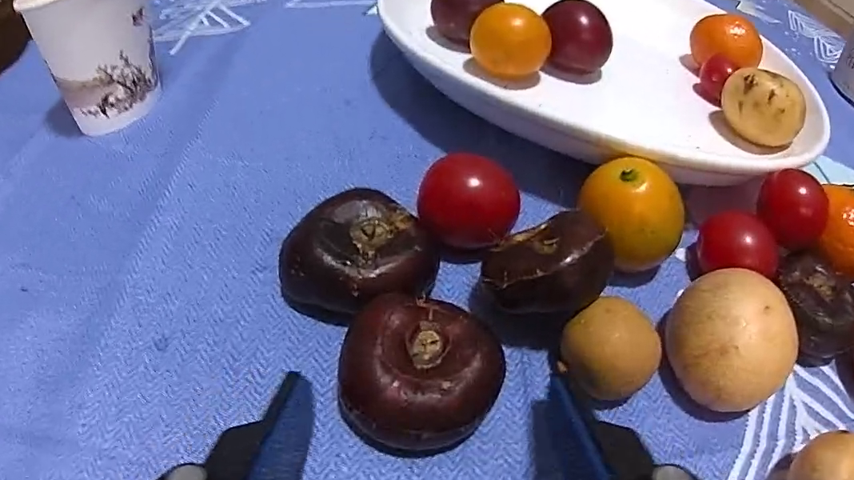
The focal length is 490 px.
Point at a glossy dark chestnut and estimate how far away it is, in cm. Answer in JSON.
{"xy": [419, 367], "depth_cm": 11.6}
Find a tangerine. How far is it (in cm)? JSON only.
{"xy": [735, 38], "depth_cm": 22.1}
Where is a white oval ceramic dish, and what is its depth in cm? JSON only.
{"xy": [641, 107], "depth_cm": 22.0}
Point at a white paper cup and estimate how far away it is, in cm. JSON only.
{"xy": [85, 13], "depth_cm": 15.7}
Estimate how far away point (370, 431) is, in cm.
11.3
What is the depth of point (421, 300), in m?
0.129
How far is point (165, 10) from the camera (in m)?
0.318
